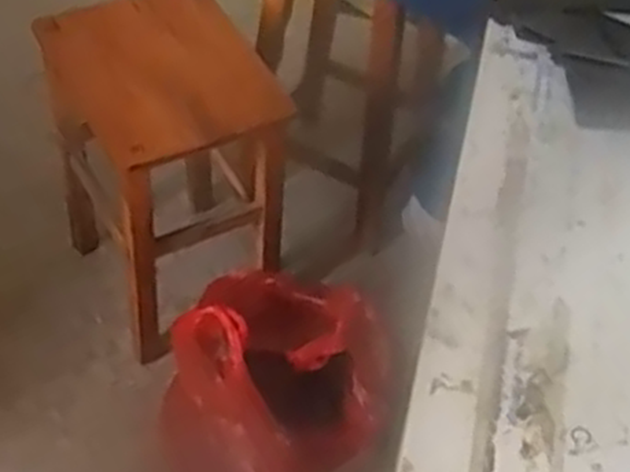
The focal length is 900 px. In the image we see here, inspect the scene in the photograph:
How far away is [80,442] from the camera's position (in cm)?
141.6

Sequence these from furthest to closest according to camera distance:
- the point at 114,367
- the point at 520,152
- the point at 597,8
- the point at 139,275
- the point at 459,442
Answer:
the point at 114,367 → the point at 139,275 → the point at 597,8 → the point at 520,152 → the point at 459,442

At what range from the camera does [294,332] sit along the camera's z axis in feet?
4.013

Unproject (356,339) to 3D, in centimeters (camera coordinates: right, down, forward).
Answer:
(5.5, 13.6, 117.8)

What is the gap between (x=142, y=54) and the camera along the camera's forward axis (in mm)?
1321

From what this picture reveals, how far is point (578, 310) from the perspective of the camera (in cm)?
59.5

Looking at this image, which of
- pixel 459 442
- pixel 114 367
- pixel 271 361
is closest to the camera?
pixel 459 442

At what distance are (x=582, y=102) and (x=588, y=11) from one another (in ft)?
0.414

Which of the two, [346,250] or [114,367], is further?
[346,250]

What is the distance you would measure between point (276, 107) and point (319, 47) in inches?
18.69

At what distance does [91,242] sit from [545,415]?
119.3 centimetres

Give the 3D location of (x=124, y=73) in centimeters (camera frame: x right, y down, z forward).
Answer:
(-27.6, -23.6, 132.5)

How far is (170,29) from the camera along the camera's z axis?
52.35 inches

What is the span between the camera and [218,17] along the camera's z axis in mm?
1332

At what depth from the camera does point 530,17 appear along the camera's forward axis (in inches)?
30.64

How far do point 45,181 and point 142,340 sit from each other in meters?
0.454

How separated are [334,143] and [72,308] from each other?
615 mm

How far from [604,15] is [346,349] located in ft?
1.810

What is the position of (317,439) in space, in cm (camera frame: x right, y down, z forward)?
(0.4, 26.7, 118.2)

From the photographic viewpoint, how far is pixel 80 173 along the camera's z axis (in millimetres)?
1467

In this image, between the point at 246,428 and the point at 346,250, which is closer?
the point at 246,428

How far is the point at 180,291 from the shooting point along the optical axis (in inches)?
59.85
